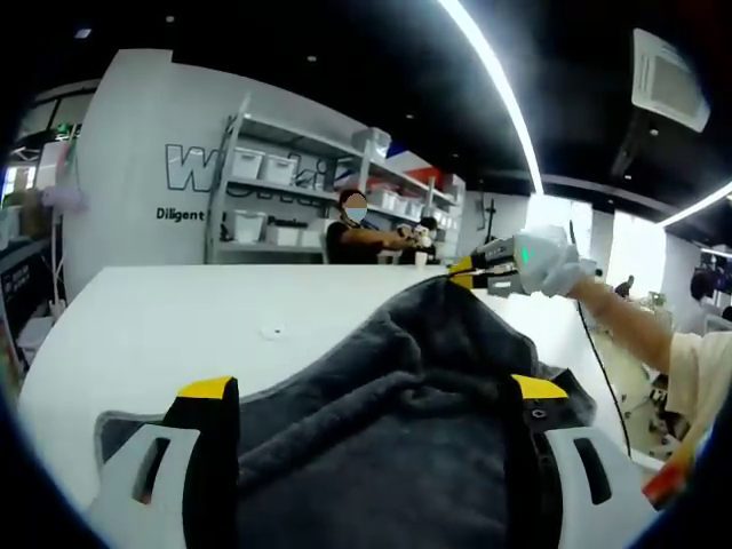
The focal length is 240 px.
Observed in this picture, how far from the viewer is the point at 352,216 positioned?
1968 mm

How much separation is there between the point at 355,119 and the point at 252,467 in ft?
12.667

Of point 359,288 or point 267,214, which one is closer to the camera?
point 359,288

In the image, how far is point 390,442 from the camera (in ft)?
0.631

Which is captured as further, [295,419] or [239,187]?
[239,187]

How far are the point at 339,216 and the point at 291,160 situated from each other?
4.399ft

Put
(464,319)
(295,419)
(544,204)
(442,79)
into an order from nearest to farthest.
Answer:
1. (295,419)
2. (464,319)
3. (442,79)
4. (544,204)

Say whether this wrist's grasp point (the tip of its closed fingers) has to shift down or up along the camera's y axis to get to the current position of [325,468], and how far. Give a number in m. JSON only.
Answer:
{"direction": "down", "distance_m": 0.110}

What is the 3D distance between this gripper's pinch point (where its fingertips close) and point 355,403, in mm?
127

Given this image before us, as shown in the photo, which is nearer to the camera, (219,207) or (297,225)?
(219,207)

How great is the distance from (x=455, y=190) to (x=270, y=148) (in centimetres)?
399.4

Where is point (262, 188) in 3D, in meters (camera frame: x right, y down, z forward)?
(-1.202, -0.955, 2.392)

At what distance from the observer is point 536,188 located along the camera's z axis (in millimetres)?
4168

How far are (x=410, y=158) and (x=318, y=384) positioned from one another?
4.694 metres

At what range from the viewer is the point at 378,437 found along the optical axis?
0.197 metres

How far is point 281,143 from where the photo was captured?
91.78 inches

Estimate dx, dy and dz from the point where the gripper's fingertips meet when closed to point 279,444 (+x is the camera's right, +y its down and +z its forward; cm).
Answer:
(-7.3, 9.2, 3.1)

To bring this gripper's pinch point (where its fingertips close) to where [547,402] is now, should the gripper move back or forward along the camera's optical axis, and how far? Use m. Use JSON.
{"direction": "back", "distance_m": 0.053}

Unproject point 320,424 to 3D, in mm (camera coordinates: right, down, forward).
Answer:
(-45, 137, 187)

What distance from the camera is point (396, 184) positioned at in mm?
3951

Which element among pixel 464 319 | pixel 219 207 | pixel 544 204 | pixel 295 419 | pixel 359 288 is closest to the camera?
pixel 295 419

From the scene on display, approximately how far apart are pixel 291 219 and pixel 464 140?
10.772ft

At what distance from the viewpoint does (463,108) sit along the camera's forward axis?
2.614 m

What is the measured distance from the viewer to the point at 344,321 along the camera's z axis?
1.664 feet

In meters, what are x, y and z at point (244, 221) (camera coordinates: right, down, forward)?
(-1.137, -0.474, 1.939)

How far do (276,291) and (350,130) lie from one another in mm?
3271

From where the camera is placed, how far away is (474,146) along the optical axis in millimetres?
3813
